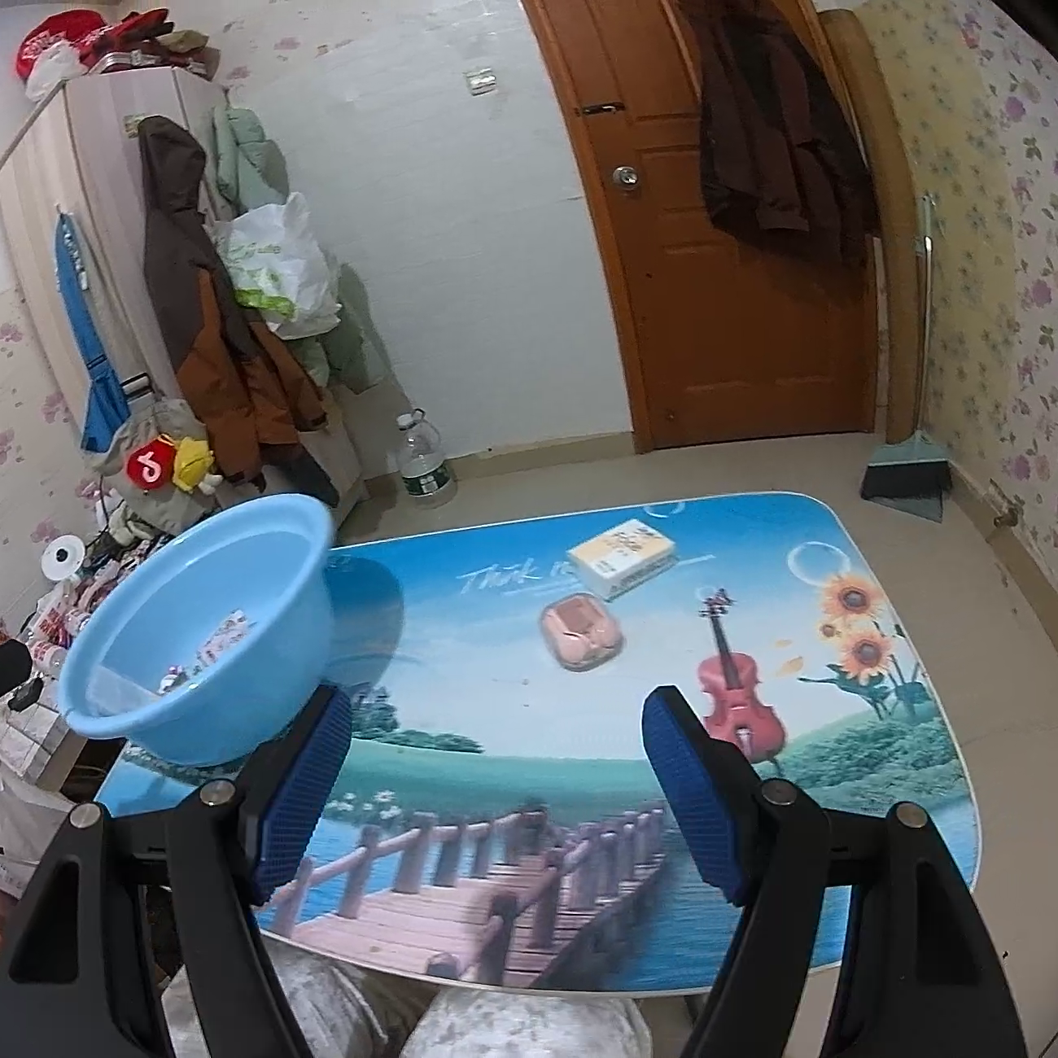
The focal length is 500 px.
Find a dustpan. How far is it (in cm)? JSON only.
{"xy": [907, 477], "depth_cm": 100.4}
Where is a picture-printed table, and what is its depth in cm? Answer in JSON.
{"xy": [496, 652], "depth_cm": 32.0}
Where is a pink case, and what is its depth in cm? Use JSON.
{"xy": [581, 631], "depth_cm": 28.2}
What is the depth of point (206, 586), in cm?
40.3
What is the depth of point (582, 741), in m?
0.249
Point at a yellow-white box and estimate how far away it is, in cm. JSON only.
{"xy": [623, 554], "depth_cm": 33.3}
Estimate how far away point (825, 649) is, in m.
0.245
